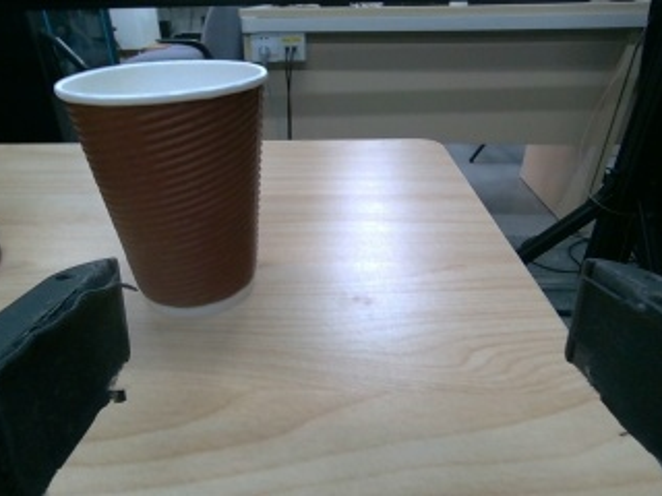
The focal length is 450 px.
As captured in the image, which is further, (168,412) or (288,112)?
(288,112)

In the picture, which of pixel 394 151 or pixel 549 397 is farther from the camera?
pixel 394 151

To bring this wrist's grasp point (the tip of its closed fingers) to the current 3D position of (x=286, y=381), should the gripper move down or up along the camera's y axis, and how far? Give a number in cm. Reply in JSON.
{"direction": "down", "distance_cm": 4.9}

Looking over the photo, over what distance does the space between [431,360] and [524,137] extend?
60.51 inches

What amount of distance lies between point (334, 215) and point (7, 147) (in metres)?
0.390

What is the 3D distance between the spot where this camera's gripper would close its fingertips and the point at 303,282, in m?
0.139

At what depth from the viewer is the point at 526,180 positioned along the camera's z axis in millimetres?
2066

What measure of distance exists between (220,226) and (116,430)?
0.091 m

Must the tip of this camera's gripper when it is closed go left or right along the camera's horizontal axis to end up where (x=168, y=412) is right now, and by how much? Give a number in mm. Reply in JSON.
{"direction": "left", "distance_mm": 66}

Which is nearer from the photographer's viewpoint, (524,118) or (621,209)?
(621,209)

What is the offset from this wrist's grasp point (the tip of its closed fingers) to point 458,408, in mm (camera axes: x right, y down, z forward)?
(46, 56, 64)

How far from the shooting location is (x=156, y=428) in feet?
0.542

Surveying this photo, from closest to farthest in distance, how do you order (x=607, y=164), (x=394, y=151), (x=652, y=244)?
(x=394, y=151), (x=652, y=244), (x=607, y=164)

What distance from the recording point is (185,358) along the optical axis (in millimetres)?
197

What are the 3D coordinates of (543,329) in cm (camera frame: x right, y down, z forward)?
(10.0, 3.9, 21.7)

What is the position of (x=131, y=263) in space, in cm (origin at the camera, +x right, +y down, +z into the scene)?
(-9.9, 0.8, 21.7)

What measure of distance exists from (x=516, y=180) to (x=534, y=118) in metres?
0.635

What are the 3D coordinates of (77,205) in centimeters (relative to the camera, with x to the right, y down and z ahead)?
(-19.6, -3.3, 33.7)

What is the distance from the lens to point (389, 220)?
0.317 m

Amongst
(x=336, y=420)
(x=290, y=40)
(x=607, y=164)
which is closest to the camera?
(x=336, y=420)

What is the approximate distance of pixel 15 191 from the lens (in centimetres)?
36.2

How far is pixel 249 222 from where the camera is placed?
216 mm

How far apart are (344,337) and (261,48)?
1381mm

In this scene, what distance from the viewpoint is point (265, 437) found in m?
0.163

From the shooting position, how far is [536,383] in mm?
187

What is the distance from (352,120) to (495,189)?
33.40 inches

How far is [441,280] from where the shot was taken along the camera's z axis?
0.830ft
